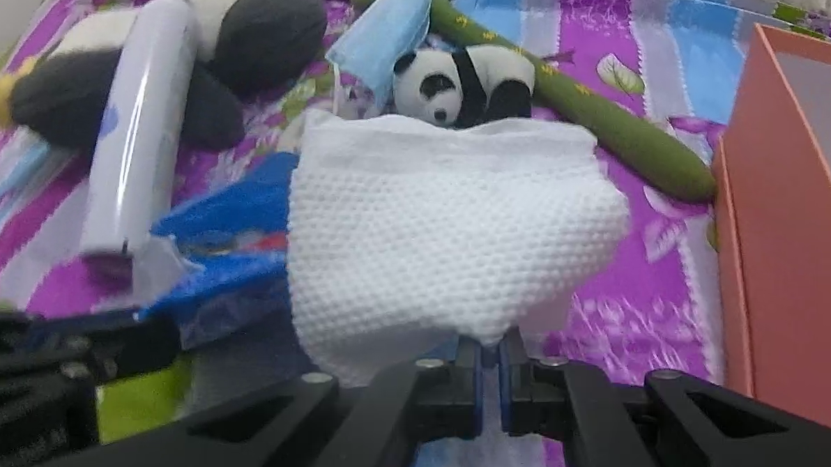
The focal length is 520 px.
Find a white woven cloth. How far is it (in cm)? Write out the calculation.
Pixel: (440, 231)
Opposite edges: (287, 247), (612, 257)
Apparent size = sqrt((612 - 287)^2 + (257 - 247)^2) = 325 px
Physical size: about 9.3 cm
Distance from the camera = focal length * physical size / apparent size = 520 * 9.3 / 325 = 14.9 cm
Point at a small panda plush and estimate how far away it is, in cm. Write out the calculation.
Pixel: (461, 85)
Opposite edges: (391, 90), (537, 82)
Apparent size = sqrt((537 - 391)^2 + (90 - 82)^2) = 146 px
Physical size: about 10.3 cm
Distance from the camera = focal length * physical size / apparent size = 520 * 10.3 / 146 = 36.7 cm
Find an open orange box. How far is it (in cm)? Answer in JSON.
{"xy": [817, 231], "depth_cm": 15.3}
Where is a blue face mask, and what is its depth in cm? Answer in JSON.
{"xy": [385, 29], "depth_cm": 38.1}
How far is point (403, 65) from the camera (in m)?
0.346
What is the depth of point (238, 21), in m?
0.354
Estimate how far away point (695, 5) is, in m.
0.495
